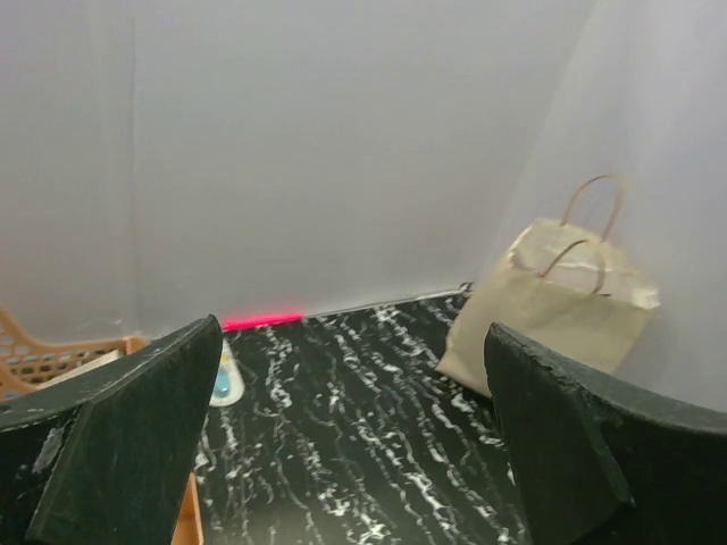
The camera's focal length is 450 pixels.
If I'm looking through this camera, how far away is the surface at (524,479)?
about 113 millimeters
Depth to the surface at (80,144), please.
about 585 millimeters
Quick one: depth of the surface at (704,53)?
about 672 millimeters
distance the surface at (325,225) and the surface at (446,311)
about 370 millimeters
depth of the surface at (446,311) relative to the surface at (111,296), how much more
about 307 millimeters
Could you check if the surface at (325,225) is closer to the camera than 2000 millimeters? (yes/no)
yes
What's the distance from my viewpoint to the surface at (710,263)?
about 682 millimeters
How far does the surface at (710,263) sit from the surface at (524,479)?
about 765 millimeters
